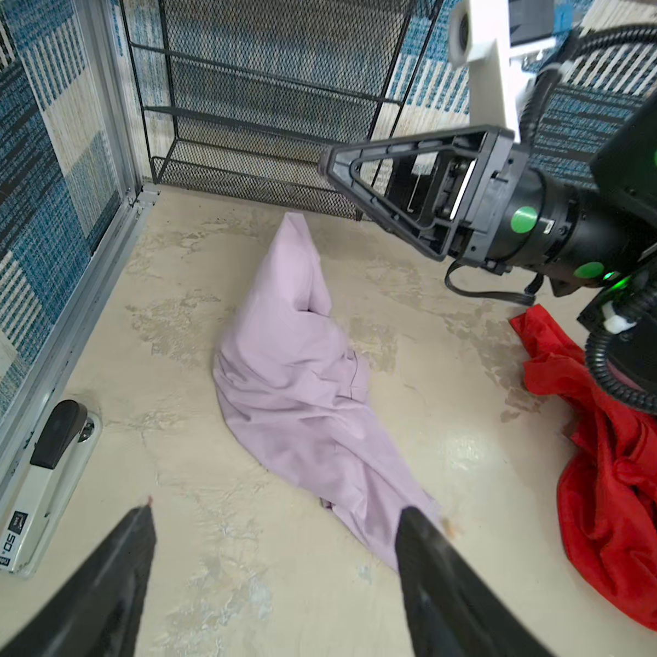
Prompt: Of left or right, which half of the picture lacks the stapler at <46, 483>?
Response: right

Prompt: Sweeping your eyes across from the right edge, would the stapler at <46, 483> be seen before or after the midpoint?
Response: after

